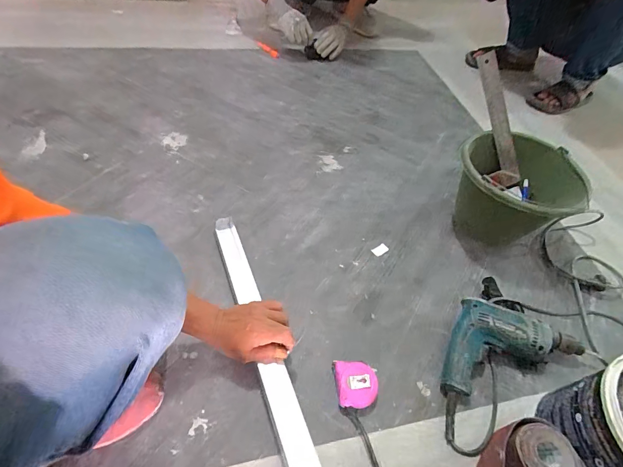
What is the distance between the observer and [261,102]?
1.009 meters

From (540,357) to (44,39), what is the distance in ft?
6.008

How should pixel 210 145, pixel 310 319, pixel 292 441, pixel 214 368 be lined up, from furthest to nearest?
pixel 210 145
pixel 310 319
pixel 214 368
pixel 292 441

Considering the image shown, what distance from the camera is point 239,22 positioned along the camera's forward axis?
4.244ft

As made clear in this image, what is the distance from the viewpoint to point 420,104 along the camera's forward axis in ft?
3.624

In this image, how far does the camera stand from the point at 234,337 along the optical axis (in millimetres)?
508

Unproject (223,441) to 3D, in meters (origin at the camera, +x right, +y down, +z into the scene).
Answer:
(-0.127, 0.303, 0.502)

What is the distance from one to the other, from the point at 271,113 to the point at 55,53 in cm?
72.0

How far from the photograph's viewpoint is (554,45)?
48.83 inches

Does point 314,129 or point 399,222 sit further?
point 314,129

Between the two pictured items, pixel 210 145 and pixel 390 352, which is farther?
pixel 210 145

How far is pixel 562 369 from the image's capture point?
60.6 centimetres

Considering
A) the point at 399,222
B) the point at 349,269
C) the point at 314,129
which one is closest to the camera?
the point at 349,269

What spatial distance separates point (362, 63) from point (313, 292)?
93.3 cm

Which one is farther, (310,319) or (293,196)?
(293,196)

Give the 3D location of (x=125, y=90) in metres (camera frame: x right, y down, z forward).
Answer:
(-0.541, -0.414, 1.002)

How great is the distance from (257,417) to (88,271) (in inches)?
16.85

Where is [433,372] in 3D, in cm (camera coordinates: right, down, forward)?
(20.6, 23.5, 58.2)

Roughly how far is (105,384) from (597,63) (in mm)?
1551

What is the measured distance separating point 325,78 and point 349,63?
0.183 meters

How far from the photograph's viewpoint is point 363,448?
50.9 cm

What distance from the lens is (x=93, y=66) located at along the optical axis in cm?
106.2

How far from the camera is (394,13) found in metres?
1.497
